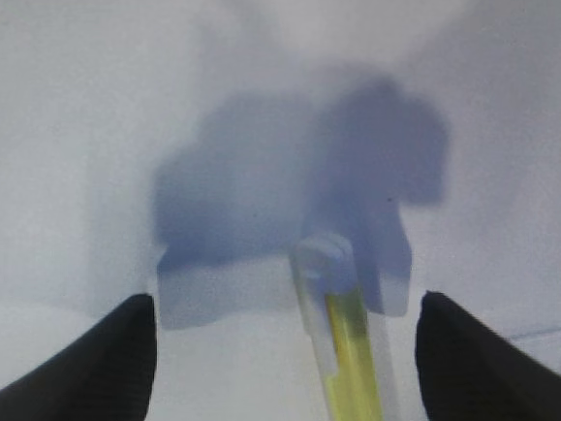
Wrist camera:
Tell me how far into the scene the knife at pixel (348, 365) sits, measured from the camera.
=> About 12.5 centimeters from the camera.
Now find how far the knife at pixel (348, 365) is from point (328, 289).
=> approx 2.3 centimeters
Please report the distance between the lens and point (372, 343).
=> About 13.5 centimeters from the camera.
